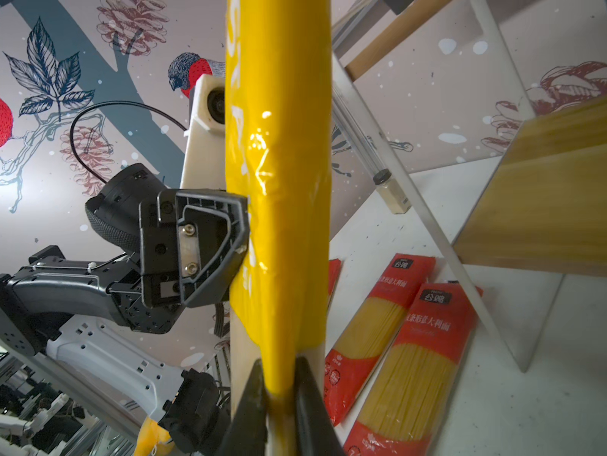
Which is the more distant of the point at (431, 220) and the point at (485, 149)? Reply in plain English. It's the point at (485, 149).
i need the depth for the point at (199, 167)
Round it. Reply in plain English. Somewhere near 0.18 meters.
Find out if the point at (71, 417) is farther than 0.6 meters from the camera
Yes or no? Yes
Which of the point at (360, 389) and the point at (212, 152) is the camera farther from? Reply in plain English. That would be the point at (360, 389).
